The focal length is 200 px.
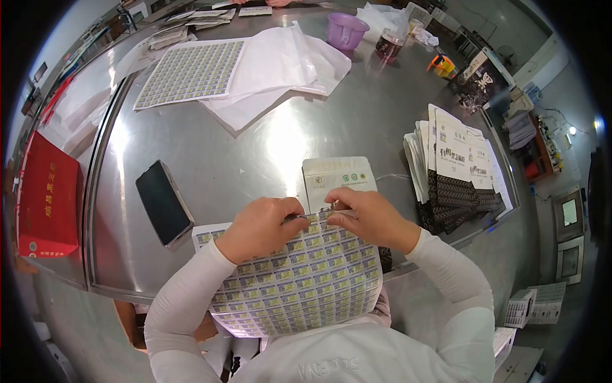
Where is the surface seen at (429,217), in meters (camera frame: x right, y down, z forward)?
(0.266, 0.045, 0.359)

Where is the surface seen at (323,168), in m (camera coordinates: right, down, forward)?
(0.034, -0.051, 0.359)

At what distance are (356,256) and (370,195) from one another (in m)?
0.108

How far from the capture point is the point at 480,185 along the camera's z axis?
0.390 metres

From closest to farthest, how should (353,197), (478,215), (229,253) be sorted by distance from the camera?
(229,253)
(353,197)
(478,215)

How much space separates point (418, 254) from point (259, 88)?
44.4 centimetres

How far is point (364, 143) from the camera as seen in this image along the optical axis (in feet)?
1.320

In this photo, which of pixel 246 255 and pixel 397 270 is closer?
pixel 246 255

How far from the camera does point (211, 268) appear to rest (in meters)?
0.203

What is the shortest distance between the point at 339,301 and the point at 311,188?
20.1cm

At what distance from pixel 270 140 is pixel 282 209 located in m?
0.175

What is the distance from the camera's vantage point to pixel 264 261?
0.283 meters

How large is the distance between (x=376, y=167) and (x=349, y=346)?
13.06 inches

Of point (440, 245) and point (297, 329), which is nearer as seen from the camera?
point (440, 245)

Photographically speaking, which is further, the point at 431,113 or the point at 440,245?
the point at 431,113

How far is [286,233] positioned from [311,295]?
0.377ft

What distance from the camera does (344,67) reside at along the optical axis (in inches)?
17.87

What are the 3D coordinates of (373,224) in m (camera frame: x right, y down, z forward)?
(0.088, 0.036, 0.243)

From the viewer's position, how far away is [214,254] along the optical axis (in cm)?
20.9

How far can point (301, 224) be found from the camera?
0.277m

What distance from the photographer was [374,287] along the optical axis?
0.994 feet

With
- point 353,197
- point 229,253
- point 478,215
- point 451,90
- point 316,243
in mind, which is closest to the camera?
point 229,253

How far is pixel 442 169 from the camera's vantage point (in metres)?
0.355
